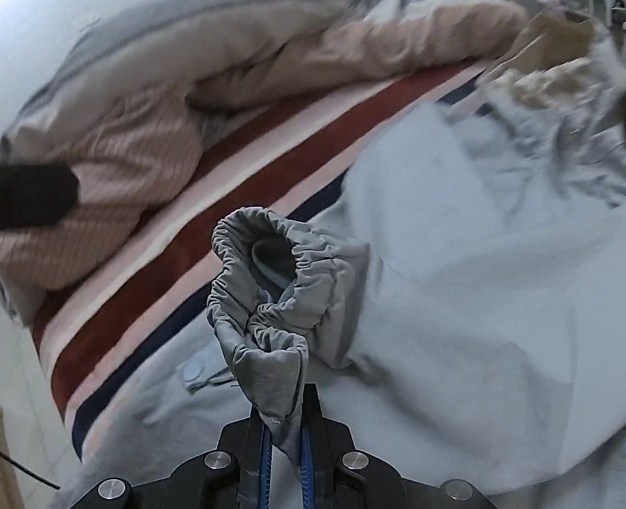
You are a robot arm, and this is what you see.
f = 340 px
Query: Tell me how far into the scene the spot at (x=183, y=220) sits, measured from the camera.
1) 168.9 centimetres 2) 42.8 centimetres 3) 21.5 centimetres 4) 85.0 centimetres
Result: 2)
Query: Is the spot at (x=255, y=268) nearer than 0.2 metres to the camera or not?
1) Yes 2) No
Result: 1)
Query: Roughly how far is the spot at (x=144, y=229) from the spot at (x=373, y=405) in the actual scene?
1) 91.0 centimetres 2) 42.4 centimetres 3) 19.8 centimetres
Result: 2)
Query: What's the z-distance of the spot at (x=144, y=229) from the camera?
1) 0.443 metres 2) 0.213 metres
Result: 1)
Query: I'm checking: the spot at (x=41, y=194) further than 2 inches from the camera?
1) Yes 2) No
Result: 1)
